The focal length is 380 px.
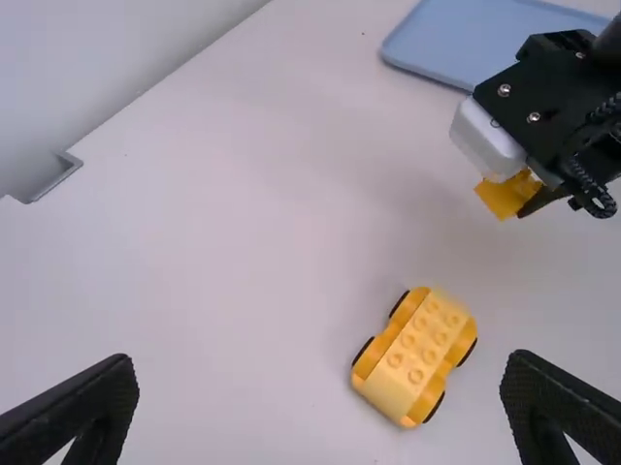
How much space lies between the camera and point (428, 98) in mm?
457

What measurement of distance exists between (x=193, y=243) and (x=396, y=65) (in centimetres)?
34.3

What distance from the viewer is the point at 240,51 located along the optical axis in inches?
19.59

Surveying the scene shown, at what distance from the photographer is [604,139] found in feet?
0.667

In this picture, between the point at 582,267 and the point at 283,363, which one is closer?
the point at 283,363

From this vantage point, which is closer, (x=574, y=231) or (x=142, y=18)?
(x=574, y=231)

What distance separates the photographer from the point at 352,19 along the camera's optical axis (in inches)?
21.75

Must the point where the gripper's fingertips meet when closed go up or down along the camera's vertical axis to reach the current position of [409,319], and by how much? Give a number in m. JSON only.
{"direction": "down", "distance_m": 0.023}

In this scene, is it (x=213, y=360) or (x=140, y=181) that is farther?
(x=140, y=181)

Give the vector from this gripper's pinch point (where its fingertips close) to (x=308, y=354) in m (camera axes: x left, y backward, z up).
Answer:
(0.009, -0.189, -0.054)

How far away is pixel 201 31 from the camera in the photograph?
19.76 inches

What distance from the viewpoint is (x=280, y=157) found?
39.4cm

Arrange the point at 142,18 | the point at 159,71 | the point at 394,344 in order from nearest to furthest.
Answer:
the point at 394,344, the point at 142,18, the point at 159,71

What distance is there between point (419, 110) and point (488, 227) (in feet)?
0.558

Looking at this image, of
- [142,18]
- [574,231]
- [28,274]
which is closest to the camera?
[28,274]

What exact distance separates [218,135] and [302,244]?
16.7cm

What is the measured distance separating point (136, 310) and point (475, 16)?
60.0 cm

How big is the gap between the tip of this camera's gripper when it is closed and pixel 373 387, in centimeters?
16.6

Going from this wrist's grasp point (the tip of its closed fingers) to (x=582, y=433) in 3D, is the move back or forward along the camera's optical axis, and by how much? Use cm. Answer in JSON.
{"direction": "back", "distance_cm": 2.8}

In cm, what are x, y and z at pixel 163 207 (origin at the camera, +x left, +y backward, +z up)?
(14.6, -35.4, 2.7)

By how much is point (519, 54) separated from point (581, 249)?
0.216 meters

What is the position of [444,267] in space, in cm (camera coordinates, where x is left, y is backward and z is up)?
(-10.9, -32.9, -2.8)

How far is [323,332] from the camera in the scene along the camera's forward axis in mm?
293

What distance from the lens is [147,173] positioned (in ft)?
1.236

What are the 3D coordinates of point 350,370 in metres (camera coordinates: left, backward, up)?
(-0.023, -0.278, -0.099)

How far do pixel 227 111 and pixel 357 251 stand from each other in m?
0.229

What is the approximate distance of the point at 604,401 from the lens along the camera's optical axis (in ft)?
0.216
